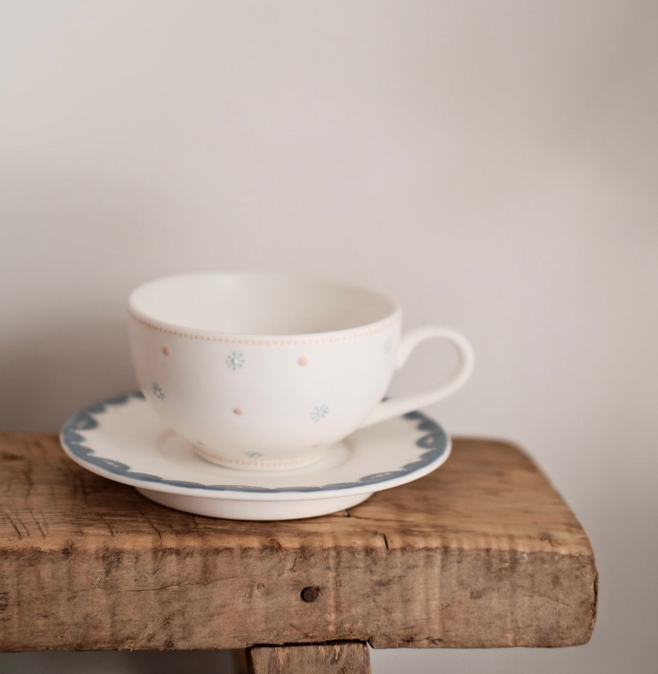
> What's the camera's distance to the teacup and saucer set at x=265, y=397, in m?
Depth: 0.45 m.
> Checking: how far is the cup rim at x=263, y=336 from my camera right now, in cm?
Depth: 44 cm.
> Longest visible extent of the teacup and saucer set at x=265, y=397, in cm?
It measures roughly 16 cm.
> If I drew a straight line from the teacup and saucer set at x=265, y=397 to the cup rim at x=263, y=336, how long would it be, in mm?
It's about 25 mm.
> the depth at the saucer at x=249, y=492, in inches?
Around 17 in.
